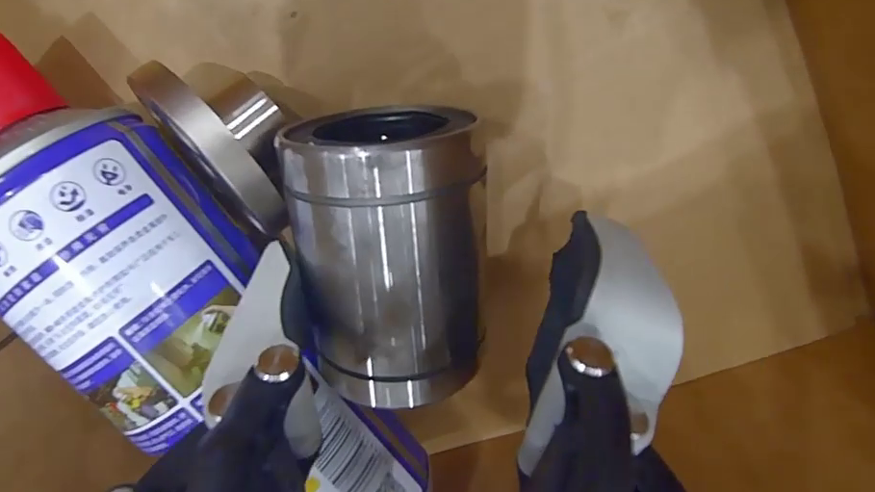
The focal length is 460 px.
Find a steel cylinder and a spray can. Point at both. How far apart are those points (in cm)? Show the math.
Steel cylinder: pixel (380, 257), depth ≈ 9.6 cm
Spray can: pixel (90, 257), depth ≈ 10.6 cm
Difference across the image ≈ 6.8 cm
Depth difference = 10.6 - 9.6 = 1.0 cm
Distance = √(difference across the image² + depth difference²) = √(6.8² + 1.0²) = 6.9 cm
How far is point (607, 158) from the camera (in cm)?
13.2
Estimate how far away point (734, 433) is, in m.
0.141
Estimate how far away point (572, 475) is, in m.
0.068
